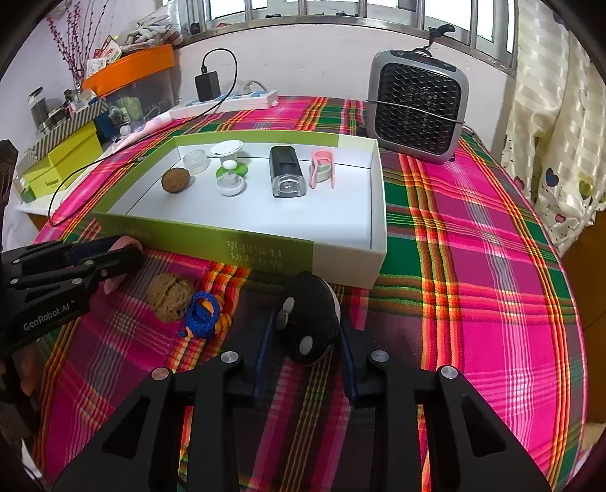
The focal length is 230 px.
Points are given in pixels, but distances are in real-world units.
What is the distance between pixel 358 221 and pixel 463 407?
5.67 inches

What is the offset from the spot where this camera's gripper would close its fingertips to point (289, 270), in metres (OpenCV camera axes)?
(-0.008, -0.027, 0.009)

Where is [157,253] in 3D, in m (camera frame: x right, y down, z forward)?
(-0.113, 0.000, 0.159)

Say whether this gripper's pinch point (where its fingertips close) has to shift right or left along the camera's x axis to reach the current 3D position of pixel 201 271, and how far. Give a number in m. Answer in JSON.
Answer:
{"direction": "left", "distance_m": 0.069}

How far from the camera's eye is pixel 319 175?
0.651 ft

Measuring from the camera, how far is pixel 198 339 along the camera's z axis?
11.9 centimetres

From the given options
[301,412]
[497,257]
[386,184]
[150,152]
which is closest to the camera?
[301,412]

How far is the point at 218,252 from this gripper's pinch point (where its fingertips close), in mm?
66

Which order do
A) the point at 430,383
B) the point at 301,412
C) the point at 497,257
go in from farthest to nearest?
the point at 497,257 > the point at 301,412 > the point at 430,383

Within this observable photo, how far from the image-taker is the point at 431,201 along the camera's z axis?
7.53 inches

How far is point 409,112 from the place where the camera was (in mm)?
202

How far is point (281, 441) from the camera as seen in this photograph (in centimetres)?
8.5

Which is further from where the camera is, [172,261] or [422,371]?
[172,261]

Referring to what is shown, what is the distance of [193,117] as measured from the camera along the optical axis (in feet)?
1.23

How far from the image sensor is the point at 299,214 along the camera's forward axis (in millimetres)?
179

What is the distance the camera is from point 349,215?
177 millimetres

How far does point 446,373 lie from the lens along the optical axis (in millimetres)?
62

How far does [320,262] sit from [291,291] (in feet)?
0.07

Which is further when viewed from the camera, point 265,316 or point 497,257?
point 497,257

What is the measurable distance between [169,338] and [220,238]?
0.226ft

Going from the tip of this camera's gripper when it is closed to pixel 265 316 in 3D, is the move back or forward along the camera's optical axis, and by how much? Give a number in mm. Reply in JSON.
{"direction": "back", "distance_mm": 22}

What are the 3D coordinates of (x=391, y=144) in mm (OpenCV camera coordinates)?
(106, -130, 239)

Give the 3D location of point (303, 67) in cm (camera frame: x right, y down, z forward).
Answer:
(0.6, -45.0, 43.1)

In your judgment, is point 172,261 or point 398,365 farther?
point 172,261

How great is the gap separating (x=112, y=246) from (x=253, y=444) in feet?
0.56

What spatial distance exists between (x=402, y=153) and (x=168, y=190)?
265 mm

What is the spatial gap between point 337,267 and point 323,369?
0.181ft
